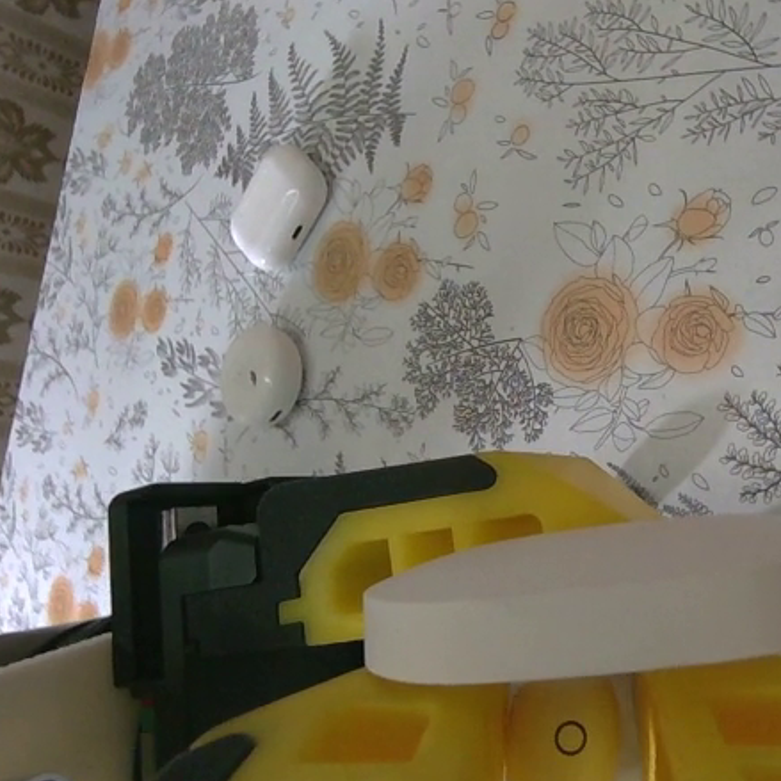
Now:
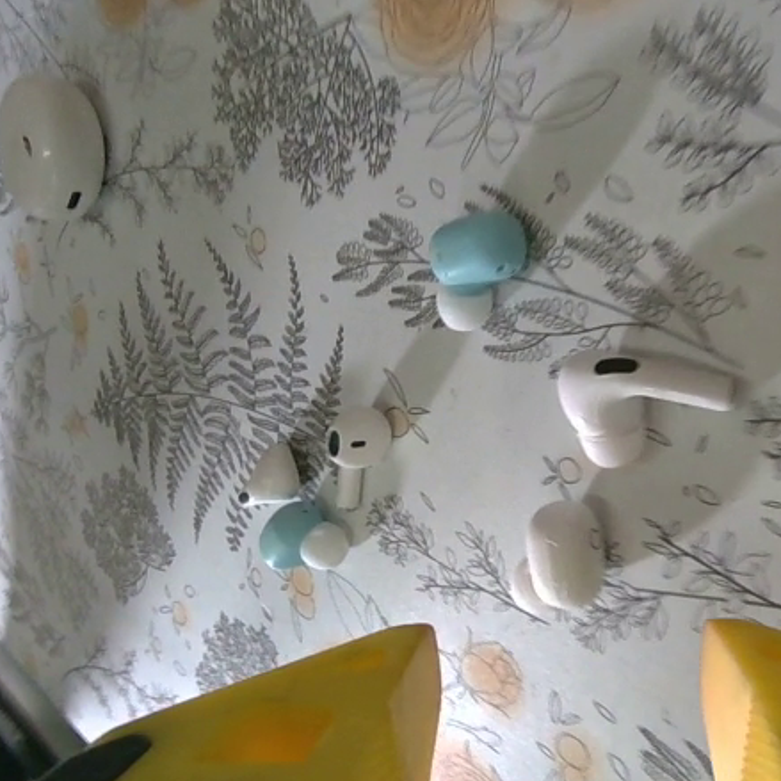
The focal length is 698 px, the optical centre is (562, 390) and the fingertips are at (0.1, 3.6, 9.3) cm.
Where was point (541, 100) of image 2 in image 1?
[652, 419]
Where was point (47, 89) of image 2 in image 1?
[271, 339]
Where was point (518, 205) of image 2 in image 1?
[633, 480]
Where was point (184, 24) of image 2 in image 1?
[386, 312]
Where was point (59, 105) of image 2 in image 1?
[281, 352]
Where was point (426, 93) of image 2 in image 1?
[572, 398]
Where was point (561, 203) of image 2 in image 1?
[662, 483]
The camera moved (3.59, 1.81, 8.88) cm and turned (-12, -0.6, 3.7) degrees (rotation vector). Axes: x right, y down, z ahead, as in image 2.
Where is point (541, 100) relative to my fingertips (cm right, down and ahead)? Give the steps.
In image 1: (652, 419)
Lens distortion: small
With the camera's turn undone = (652, 419) rotated by (12, 0.6, -3.7) degrees = (658, 265)
Parallax in y = 265 - 100 = 165 px
Pixels from centre = 265 - 390 = -125 px
Depth = (focal length · move down - pixels from centre · move ahead) / parallax = (698 · 1.81 - (-125) · 8.88) / 165 = (1263.38 - (-1110)) / 165 = 2373.38 / 165 = 14.4 cm
Right of the camera = (x - centre x) · depth / focal length = (541 - 562) · 14.4 / 698 = -0.4 cm
Down from the camera = (y - centre y) · depth / focal length = (100 - 390) · 14.4 / 698 = -6.0 cm
From the fingertips = (right, down, depth) - fingertips = (-0.4, -6.0, 14.4) - (0.1, 3.6, 9.3) = (-0.5, -9.6, 5.1) cm
Would the fingertips close on that exact spot? no
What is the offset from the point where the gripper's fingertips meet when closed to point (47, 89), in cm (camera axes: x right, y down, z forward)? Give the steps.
In image 1: (271, 339)
Lens distortion: small
With the camera's turn undone = (271, 339) rotated by (12, 0.6, -3.7) degrees = (262, 208)
Parallax in x = 262 - 47 = 215 px
Pixels from centre = 262 - 562 = -300 px
Depth = (focal length · move right - pixels from centre · move ahead) / parallax = (698 · 3.59 - (-300) · 8.88) / 215 = (2505.82 - (-2664)) / 215 = 5169.82 / 215 = 24.0 cm
Right of the camera ≈ -18.0 cm
Down from the camera ≈ -10.5 cm
From the fingertips = (right, down, depth) - fingertips = (-18.0, -10.5, 24.0) - (0.1, 3.6, 9.3) = (-18.1, -14.1, 14.7) cm
Would the fingertips close on that exact spot? no
